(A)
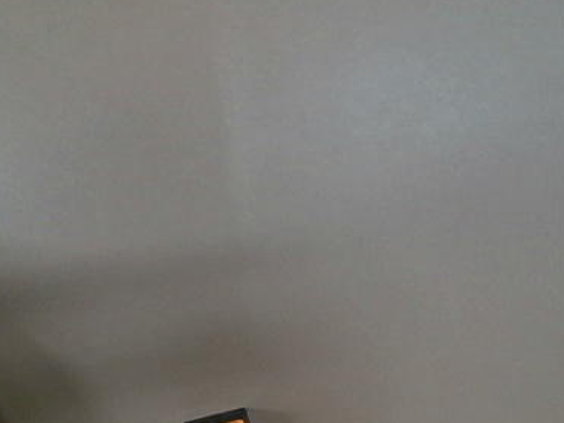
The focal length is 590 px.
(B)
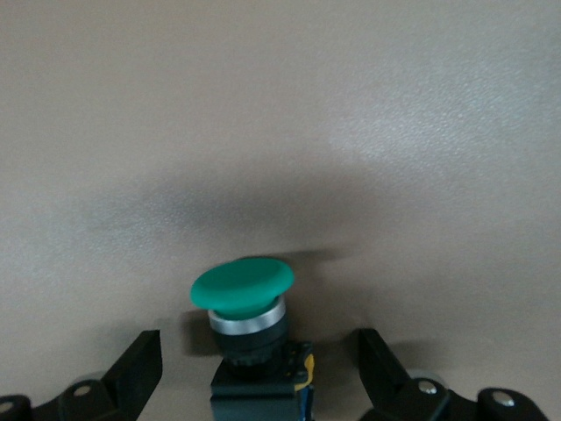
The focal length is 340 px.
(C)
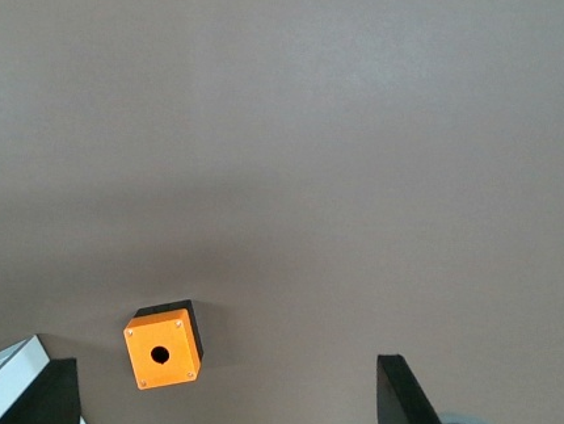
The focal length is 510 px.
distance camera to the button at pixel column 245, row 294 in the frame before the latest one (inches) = 4.7
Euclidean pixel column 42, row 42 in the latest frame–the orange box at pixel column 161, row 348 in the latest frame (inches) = 15.6
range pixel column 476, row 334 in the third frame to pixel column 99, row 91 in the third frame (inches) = 22.1
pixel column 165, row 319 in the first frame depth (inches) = 24.2
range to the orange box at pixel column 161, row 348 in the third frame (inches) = 24.5
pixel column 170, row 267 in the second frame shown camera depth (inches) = 6.0
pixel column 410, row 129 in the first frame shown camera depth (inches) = 23.0
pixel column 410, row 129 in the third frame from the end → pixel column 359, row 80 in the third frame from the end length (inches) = 2.7
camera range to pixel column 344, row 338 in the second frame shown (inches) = 5.6
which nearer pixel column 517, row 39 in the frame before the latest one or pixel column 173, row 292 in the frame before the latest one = pixel column 517, row 39 in the frame before the latest one
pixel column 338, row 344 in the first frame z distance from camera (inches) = 23.9
